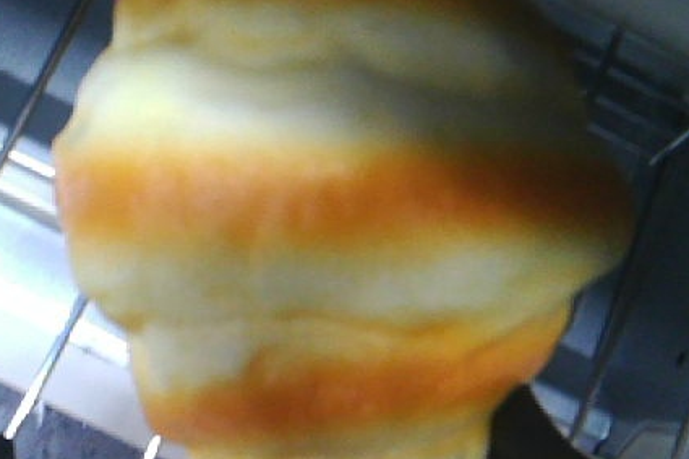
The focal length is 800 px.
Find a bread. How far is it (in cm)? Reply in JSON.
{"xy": [342, 203], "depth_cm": 9.1}
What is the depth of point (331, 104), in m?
0.092
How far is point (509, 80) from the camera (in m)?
0.098
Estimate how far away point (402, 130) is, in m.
0.092
